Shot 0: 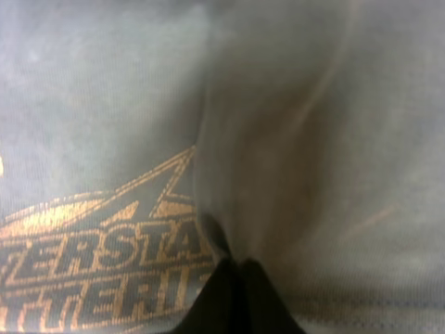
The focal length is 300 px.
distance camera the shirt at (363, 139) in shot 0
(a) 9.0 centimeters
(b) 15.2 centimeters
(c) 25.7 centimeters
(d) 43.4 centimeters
a
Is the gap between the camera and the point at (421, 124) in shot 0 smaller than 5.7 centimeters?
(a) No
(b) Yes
a
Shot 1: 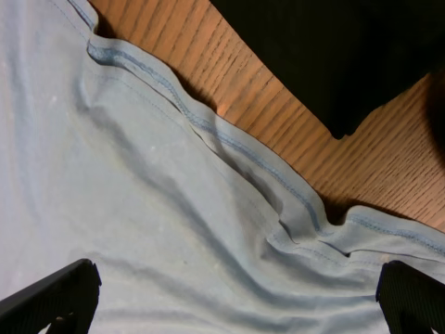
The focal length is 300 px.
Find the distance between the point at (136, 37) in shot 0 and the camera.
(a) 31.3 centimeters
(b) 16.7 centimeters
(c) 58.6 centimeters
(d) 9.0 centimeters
d
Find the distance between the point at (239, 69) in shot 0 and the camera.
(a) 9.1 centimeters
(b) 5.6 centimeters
a
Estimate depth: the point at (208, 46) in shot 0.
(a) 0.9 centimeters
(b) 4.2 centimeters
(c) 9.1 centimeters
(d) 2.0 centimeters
c
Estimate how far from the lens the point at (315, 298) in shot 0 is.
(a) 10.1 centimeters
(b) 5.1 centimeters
a
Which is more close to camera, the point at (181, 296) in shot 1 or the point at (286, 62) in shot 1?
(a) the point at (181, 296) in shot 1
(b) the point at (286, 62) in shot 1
b
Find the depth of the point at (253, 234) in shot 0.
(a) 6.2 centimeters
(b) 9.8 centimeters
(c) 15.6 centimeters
b
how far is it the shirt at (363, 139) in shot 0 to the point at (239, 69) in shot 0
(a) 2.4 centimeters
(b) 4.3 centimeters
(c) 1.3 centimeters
b
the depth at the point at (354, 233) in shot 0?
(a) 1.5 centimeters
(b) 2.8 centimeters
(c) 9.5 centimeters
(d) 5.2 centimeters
c
